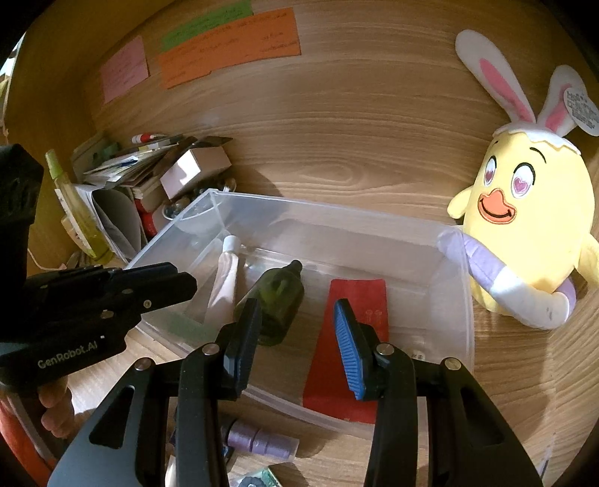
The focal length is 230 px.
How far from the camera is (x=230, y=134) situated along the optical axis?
27.6 centimetres

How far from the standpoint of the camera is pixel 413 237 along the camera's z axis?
0.181 m

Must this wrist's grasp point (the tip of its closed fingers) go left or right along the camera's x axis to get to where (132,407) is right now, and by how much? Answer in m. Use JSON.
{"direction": "left", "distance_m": 0.051}

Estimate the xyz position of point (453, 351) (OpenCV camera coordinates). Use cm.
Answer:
(9.5, 6.1, 10.4)

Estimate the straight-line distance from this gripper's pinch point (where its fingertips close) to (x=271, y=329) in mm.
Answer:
34

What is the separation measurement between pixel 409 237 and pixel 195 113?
0.310 meters

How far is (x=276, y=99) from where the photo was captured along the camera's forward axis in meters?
0.229

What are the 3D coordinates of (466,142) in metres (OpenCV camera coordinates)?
(0.193, -0.120, 0.186)

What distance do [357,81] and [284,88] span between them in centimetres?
8.2

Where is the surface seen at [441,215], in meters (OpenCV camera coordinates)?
(0.192, -0.044, 0.257)

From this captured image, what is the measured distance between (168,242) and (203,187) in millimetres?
111

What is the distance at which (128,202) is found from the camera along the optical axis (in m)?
0.253

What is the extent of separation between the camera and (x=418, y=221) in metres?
0.171

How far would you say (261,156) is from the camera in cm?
28.7

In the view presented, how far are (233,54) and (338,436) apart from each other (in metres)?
0.387

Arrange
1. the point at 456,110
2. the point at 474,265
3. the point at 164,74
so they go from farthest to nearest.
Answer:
the point at 164,74 > the point at 456,110 > the point at 474,265

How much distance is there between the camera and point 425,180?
238 mm

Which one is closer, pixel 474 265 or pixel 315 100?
pixel 474 265

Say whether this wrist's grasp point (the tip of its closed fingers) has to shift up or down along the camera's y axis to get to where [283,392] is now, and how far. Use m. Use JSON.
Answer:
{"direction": "down", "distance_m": 0.075}

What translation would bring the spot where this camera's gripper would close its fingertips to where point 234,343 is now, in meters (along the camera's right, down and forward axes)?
(-0.024, 0.000, -0.047)

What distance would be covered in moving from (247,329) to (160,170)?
9.60 inches

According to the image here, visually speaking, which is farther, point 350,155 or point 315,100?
point 350,155

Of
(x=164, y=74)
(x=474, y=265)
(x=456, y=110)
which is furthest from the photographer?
(x=164, y=74)

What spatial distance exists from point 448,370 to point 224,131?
13.04 inches

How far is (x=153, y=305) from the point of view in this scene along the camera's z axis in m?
0.112

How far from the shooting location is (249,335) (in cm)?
9.1

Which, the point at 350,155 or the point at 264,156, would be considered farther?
the point at 264,156
